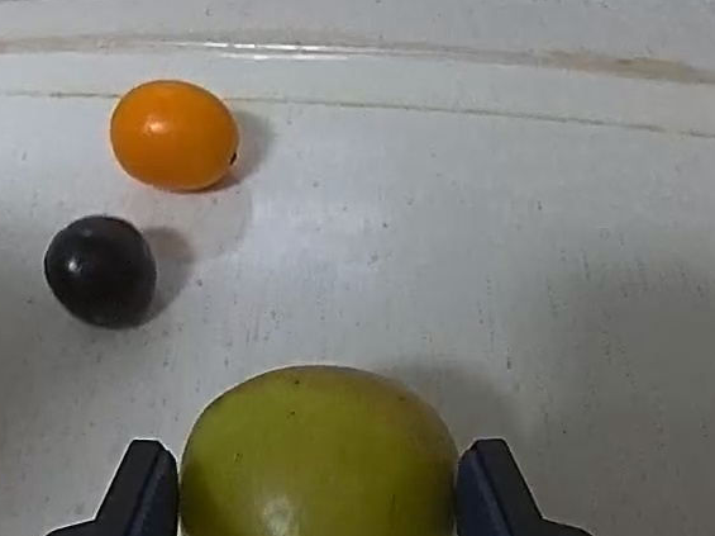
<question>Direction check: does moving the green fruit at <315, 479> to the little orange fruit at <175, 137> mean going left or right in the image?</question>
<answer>Left</answer>
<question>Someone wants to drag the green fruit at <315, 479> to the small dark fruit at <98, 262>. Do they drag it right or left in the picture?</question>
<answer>Left</answer>
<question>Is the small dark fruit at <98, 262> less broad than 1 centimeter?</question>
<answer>No</answer>
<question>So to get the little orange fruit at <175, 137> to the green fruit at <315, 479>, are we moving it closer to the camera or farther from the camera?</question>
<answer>Closer</answer>
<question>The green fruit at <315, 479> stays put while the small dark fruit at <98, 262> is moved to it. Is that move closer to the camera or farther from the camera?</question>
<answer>Closer</answer>
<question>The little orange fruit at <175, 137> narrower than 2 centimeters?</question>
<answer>No</answer>
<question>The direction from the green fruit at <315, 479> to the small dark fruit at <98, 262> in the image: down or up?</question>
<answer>Up</answer>
